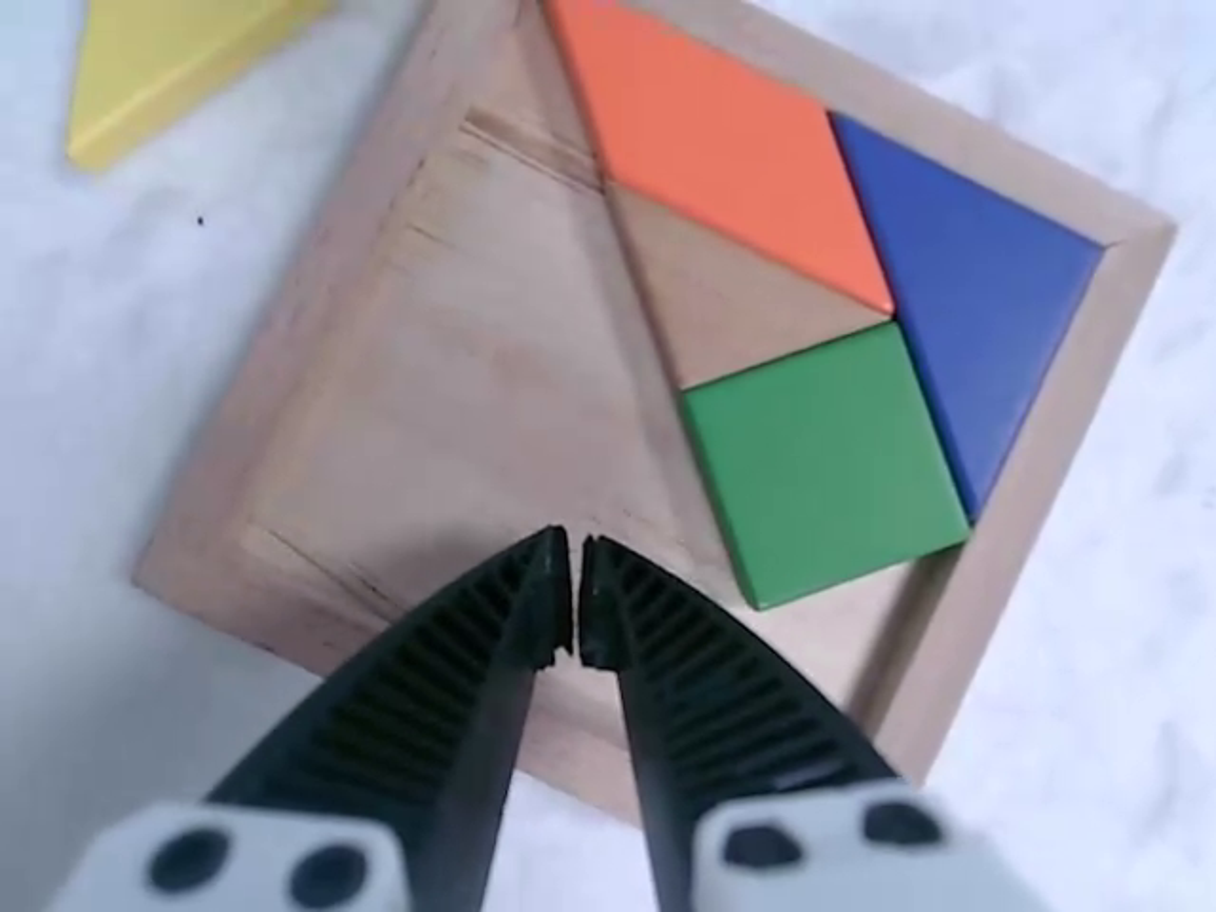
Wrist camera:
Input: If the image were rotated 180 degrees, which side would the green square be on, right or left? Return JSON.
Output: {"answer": "left"}
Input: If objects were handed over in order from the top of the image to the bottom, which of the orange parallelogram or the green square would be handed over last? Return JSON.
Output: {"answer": "the green square"}
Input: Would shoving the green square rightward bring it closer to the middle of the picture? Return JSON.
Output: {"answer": "no"}
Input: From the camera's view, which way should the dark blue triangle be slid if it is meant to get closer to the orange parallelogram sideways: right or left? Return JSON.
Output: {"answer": "left"}
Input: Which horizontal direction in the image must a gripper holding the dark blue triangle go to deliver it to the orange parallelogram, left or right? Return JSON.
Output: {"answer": "left"}
